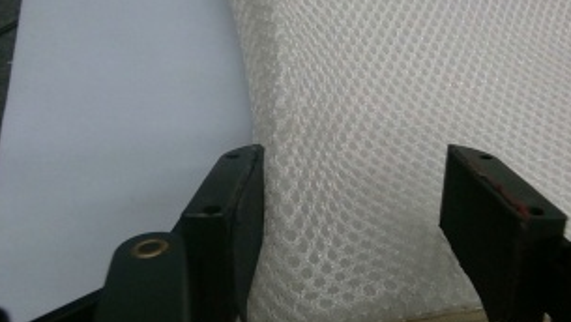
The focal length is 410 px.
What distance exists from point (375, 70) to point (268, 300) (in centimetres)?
9.6

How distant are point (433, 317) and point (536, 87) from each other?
0.367ft

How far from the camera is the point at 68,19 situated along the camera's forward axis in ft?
0.52

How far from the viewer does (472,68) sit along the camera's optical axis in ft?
0.50

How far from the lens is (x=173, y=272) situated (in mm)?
63

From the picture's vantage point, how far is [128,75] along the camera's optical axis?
147 mm

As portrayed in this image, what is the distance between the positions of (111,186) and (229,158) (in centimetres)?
5.4

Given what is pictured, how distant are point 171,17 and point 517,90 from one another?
137 mm

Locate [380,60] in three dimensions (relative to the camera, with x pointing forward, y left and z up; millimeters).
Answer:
(150, -36, 38)

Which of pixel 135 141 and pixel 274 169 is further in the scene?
pixel 135 141

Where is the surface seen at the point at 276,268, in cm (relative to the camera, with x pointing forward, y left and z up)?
(8.9, 0.2, -2.3)

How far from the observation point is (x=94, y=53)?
0.15m

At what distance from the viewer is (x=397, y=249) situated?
0.10 meters

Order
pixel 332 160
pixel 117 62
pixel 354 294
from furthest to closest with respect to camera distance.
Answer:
1. pixel 117 62
2. pixel 332 160
3. pixel 354 294

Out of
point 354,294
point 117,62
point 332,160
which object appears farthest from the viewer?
point 117,62

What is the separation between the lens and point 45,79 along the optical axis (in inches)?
5.69

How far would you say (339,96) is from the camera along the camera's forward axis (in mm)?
134

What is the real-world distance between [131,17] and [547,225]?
0.15 m

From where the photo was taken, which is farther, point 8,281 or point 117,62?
point 117,62

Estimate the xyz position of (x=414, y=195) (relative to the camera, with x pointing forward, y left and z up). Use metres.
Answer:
(0.110, -0.036, -0.010)

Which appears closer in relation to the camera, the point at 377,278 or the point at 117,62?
the point at 377,278

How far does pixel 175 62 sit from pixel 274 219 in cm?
8.3

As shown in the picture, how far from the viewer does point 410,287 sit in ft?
0.29
